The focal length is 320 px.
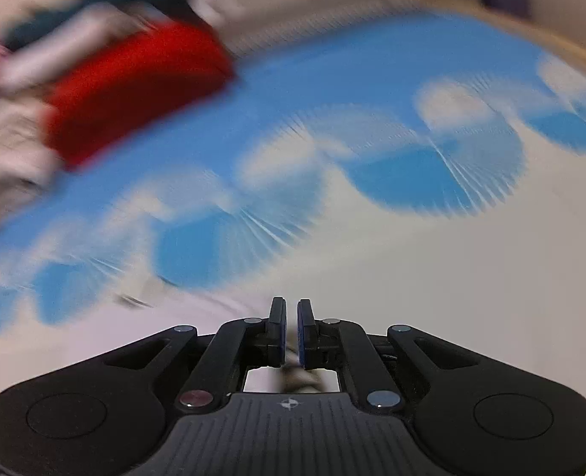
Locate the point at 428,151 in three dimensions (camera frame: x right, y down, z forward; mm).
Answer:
(192, -123, 412)

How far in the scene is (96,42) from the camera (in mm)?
666

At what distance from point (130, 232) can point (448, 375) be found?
1.855 feet

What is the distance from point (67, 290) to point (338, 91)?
67.6cm

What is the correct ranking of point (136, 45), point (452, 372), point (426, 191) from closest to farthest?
point (452, 372) → point (426, 191) → point (136, 45)

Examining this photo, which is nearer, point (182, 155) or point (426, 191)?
point (426, 191)

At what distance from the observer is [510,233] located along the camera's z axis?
285mm

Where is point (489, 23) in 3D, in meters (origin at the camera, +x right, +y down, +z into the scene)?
(0.615, -0.665, 0.682)

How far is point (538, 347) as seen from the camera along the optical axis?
203mm

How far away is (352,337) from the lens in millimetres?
88

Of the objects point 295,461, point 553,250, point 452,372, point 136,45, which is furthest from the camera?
point 136,45

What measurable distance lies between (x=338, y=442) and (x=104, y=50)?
105.1 centimetres

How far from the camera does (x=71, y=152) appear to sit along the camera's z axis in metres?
0.786

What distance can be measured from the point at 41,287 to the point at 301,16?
129.8 cm

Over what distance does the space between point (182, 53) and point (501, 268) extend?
84.0 centimetres

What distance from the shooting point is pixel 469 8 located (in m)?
0.781

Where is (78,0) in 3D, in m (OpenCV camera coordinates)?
(-0.745, -0.819, 0.672)

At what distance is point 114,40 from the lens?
697 millimetres

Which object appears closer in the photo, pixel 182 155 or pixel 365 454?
pixel 365 454

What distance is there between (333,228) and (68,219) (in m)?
0.718

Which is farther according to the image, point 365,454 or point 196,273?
point 196,273

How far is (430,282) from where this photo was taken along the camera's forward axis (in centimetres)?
28.6

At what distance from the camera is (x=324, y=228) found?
0.379m
